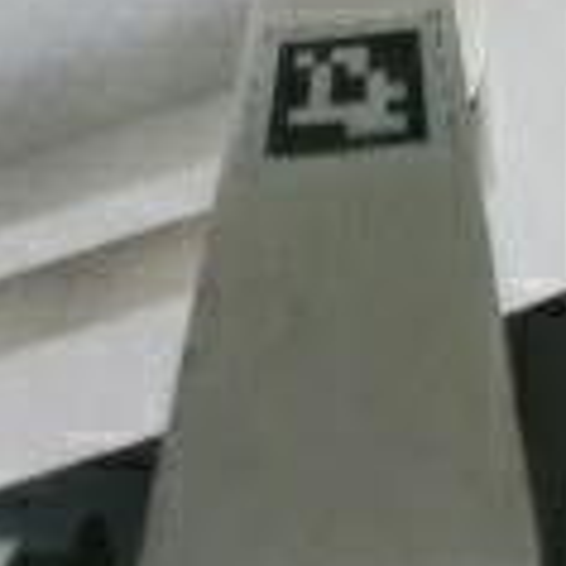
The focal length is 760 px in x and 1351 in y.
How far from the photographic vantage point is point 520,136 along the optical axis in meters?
0.170

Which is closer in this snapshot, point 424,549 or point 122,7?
point 424,549

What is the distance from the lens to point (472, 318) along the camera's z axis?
7.2 cm

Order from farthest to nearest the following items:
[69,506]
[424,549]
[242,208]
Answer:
[69,506]
[242,208]
[424,549]

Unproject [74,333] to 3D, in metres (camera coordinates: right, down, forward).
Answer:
(-0.049, 0.006, 0.190)

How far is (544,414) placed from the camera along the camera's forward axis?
0.740 ft

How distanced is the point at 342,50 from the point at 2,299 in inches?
4.66

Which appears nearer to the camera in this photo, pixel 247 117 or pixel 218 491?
pixel 218 491

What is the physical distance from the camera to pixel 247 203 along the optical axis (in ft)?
0.287

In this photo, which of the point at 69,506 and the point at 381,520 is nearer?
the point at 381,520

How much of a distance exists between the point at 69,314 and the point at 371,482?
0.140 meters

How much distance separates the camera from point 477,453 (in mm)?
63

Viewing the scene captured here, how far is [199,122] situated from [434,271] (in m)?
0.122

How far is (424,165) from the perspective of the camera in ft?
0.286

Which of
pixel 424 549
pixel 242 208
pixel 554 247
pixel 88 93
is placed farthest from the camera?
pixel 88 93

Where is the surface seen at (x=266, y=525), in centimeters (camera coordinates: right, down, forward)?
(-0.1, 1.1, 6.3)

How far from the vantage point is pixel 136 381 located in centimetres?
19.2

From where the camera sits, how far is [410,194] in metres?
0.085

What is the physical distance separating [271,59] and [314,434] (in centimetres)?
4.7

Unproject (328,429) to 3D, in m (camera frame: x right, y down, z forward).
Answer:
(0.004, 0.007, 0.067)

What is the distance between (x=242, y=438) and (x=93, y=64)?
0.469 feet

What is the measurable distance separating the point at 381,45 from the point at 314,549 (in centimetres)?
5.5

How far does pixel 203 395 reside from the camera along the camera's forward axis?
72 millimetres
